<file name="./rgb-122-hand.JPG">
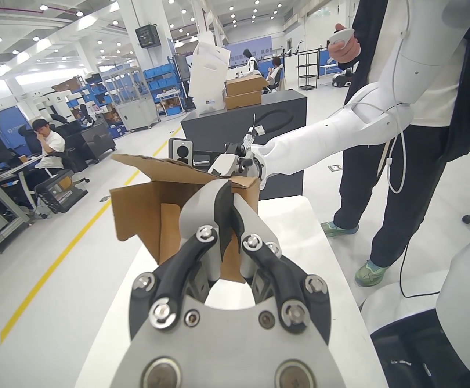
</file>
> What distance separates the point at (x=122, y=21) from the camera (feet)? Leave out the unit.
15.9
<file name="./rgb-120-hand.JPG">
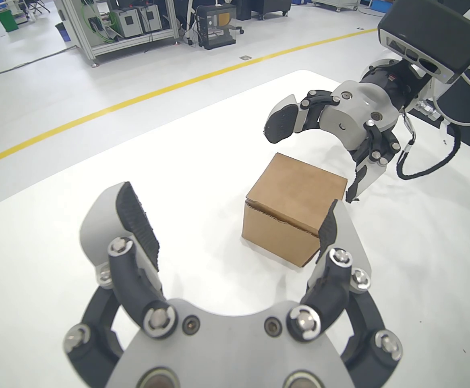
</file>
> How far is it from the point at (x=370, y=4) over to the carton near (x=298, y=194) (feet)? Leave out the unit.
25.1
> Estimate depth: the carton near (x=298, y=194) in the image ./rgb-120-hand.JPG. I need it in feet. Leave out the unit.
0.6
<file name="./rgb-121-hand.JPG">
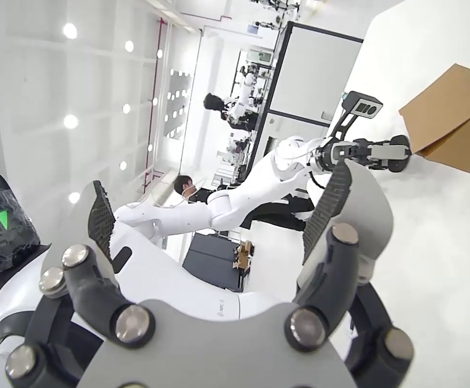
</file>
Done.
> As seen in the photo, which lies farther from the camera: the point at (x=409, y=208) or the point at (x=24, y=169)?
point at (x=24, y=169)
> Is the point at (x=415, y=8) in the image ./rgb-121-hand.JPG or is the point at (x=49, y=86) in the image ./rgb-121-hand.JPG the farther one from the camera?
point at (x=49, y=86) in the image ./rgb-121-hand.JPG
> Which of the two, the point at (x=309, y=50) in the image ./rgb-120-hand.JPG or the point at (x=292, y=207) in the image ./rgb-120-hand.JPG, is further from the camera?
point at (x=309, y=50) in the image ./rgb-120-hand.JPG
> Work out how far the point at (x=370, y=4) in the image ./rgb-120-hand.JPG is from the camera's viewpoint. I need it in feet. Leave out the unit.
15.2
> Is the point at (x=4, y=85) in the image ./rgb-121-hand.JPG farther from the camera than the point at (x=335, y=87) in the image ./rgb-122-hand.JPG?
No.
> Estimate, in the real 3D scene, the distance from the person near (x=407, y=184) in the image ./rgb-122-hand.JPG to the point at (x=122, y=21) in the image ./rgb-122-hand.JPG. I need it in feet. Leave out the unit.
25.6
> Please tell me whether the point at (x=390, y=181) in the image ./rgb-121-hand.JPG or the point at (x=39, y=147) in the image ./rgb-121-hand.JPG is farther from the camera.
point at (x=39, y=147) in the image ./rgb-121-hand.JPG
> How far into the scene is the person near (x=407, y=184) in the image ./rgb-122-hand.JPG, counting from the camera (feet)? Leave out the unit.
2.0
